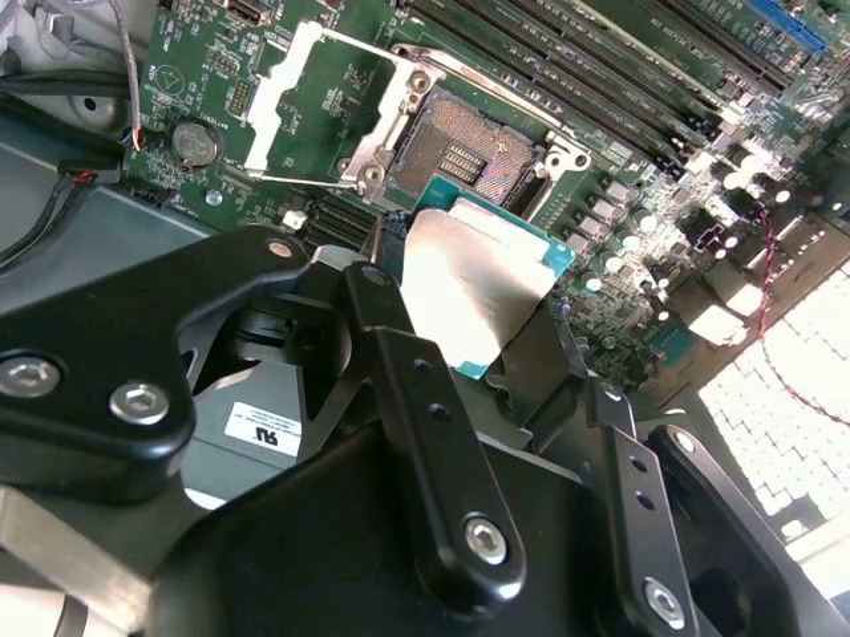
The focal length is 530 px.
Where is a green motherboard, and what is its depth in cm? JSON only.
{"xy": [666, 98], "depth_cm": 22.4}
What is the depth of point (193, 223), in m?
0.27
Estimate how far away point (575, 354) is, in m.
0.13
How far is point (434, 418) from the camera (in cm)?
7.9
